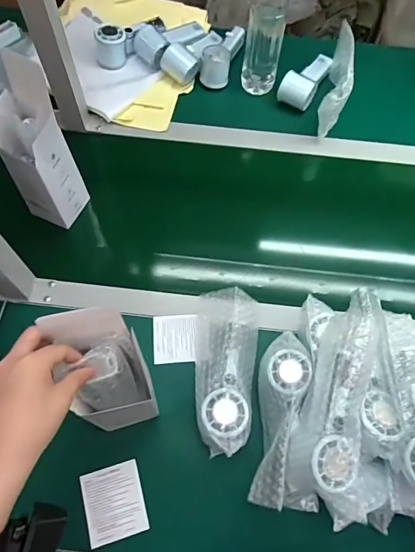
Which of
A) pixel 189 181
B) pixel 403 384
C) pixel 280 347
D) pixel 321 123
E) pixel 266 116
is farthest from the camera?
pixel 189 181

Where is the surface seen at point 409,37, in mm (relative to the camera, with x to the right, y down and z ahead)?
(650, -771, 1293)

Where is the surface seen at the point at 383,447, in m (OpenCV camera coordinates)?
(0.189, 0.185, 0.432)

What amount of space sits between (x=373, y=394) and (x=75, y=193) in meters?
0.512

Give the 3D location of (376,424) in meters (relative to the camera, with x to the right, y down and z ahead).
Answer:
(0.186, 0.165, 0.443)

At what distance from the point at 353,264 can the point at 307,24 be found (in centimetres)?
102.3

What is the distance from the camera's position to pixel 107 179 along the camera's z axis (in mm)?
962

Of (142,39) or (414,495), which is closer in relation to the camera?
(414,495)

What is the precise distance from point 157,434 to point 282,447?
0.170m

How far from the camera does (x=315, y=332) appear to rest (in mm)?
528

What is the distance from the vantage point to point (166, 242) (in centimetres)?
120.1

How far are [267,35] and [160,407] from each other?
0.648 meters

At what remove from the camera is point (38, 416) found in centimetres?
31.6

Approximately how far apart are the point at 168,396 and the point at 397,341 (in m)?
0.302

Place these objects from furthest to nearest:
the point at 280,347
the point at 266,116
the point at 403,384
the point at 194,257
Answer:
the point at 194,257, the point at 266,116, the point at 280,347, the point at 403,384

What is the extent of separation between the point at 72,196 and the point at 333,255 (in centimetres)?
78.1

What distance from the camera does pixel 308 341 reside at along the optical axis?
527mm

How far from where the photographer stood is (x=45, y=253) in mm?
715

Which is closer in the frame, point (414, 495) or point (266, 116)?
point (414, 495)

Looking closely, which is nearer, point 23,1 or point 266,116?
point 23,1

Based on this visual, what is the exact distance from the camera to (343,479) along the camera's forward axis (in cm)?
42.5

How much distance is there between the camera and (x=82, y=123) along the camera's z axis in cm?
72.4

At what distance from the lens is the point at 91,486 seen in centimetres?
49.9
